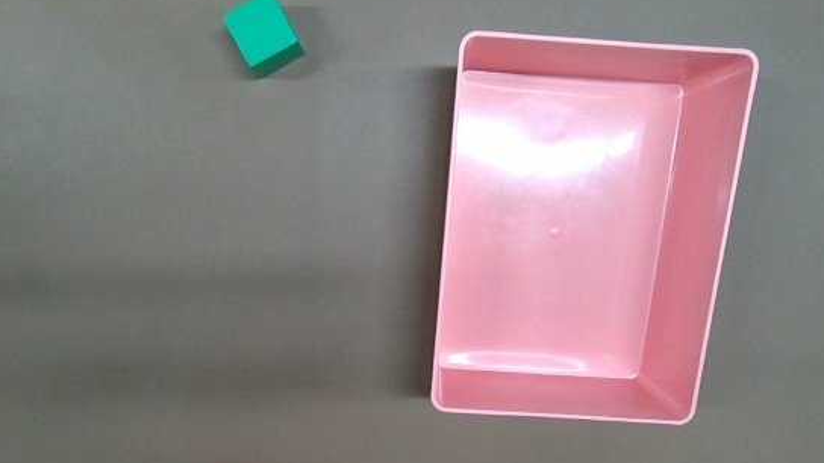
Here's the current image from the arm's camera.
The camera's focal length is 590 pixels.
the green cube seen at (265, 37) physical width (millimetres) = 49
